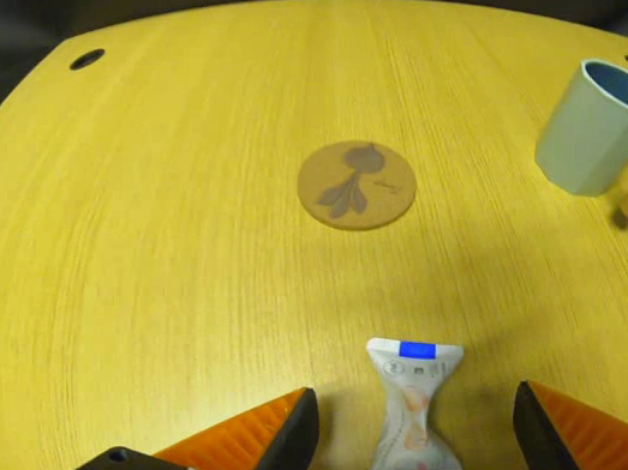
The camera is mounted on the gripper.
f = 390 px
viewer distance to the cup at x=598, y=126 (mm)	204
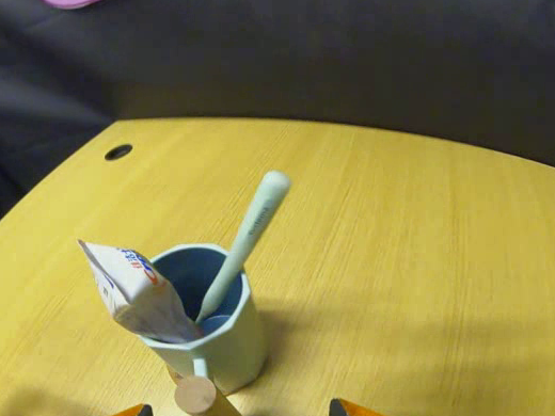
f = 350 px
viewer distance to pixel x=507, y=155 (mm)	481
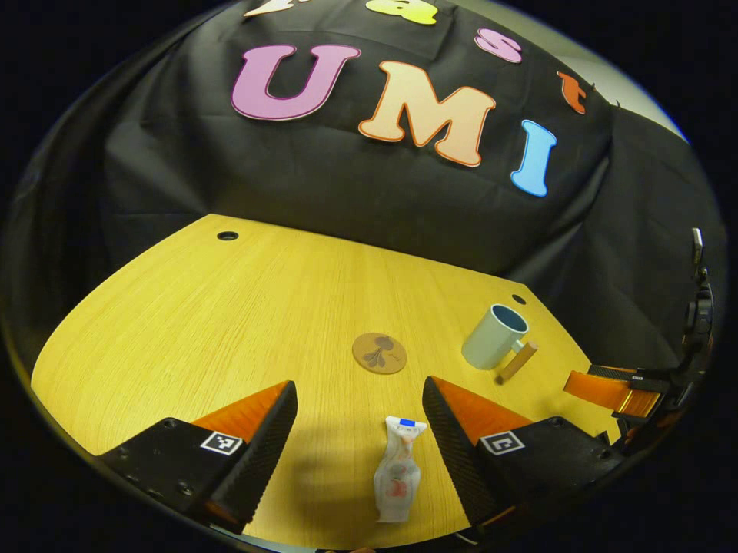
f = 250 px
viewer distance to pixel x=400, y=455 (mm)	193
